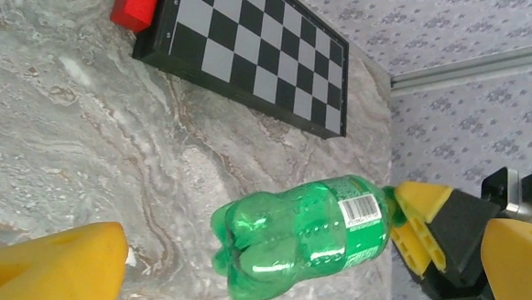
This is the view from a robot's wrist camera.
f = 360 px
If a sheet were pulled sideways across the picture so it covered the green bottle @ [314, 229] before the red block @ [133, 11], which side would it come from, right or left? right
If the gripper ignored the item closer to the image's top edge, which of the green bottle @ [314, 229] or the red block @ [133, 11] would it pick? the green bottle
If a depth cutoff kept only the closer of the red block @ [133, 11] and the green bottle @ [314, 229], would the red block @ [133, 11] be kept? no
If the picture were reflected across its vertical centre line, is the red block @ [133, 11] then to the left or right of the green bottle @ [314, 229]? right
